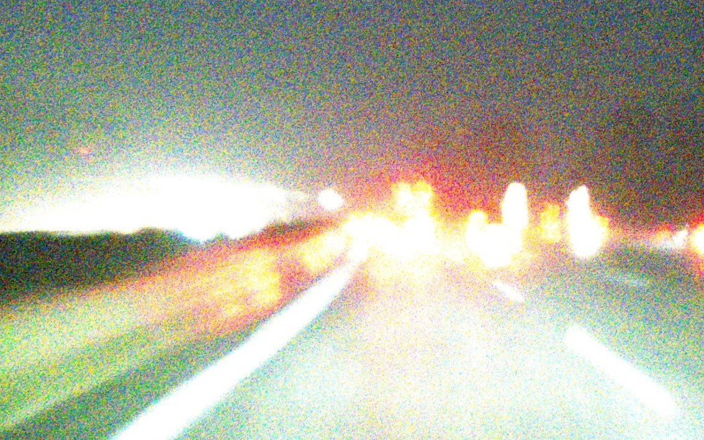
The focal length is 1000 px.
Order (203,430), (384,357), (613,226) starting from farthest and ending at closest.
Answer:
1. (613,226)
2. (384,357)
3. (203,430)

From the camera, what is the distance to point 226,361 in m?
10.6

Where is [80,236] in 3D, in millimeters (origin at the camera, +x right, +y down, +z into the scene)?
(-3743, 215, 14394)

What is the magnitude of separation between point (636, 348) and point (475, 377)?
316 cm

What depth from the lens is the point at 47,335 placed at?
28.3 ft

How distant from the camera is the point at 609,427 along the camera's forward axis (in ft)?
23.5

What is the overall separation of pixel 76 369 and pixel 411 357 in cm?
358

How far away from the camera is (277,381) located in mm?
9439

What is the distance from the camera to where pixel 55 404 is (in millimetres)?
8348

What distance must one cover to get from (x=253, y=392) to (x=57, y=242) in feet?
16.9

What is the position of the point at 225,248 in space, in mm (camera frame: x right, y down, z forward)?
(-2361, 511, 19240)

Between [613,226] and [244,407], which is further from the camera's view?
[613,226]

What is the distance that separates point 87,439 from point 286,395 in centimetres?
215

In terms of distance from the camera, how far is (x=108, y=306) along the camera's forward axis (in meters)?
10.5

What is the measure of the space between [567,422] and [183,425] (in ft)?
9.39

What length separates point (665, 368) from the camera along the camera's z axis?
391 inches

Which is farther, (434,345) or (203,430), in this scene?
(434,345)

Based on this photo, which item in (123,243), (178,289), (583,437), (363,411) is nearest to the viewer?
(583,437)

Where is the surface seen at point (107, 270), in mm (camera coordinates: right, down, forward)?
(-2755, 540, 11718)

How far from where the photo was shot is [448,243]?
32740mm

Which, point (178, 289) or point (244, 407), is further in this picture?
point (178, 289)

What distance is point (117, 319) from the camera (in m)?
10.6

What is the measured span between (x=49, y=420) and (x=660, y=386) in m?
5.17
